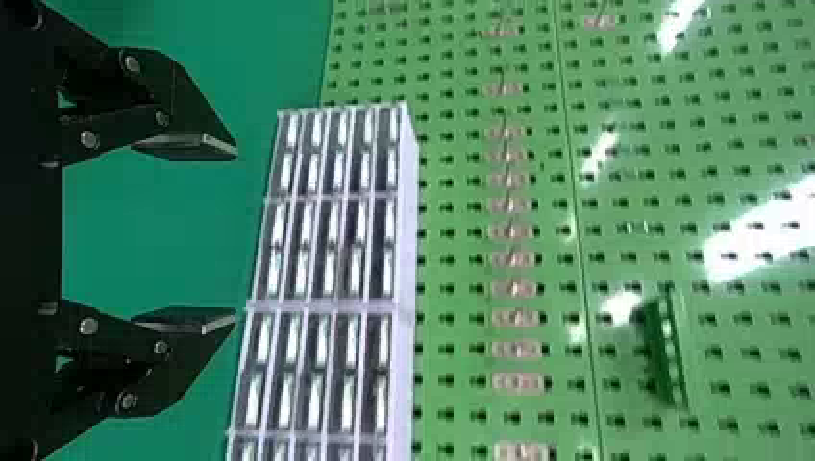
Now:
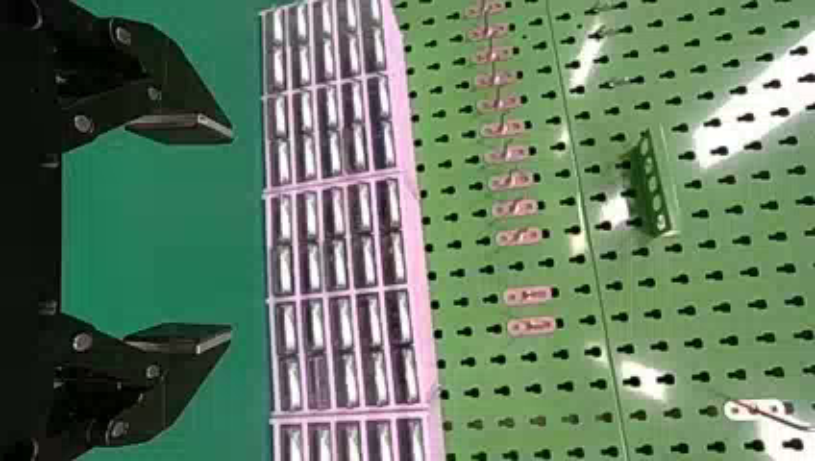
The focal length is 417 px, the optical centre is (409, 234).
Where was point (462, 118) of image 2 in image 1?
[470, 241]
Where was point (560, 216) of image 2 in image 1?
[565, 365]
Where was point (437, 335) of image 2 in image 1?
out of view
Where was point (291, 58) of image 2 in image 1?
[300, 164]
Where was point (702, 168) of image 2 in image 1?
[723, 334]
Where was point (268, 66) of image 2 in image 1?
[276, 169]
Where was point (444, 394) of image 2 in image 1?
out of view
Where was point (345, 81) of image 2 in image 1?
[352, 197]
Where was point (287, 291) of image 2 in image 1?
[252, 424]
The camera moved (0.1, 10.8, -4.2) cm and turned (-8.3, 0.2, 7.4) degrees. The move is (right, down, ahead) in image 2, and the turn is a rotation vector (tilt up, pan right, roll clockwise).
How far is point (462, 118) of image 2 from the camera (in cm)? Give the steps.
In image 1: (470, 241)
Lens distortion: small
Without the rotation = (470, 241) rotated by (8.3, -0.2, -7.4) degrees = (466, 173)
Disparity in y = 173 − 118 = 55 px
Pixels from centre = 173 − 234 = -61 px
Depth = (focal length × move down − pixels from centre × move ahead) / disparity = (417 × 10.8 − (-61) × (-4.2)) / 55 = (4503.6 − 256.2) / 55 = 4247.4 / 55 = 77.2 cm
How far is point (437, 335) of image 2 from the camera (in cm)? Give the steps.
In image 1: out of view, so can't triangulate
Depth by eye ≈ 70.9 cm
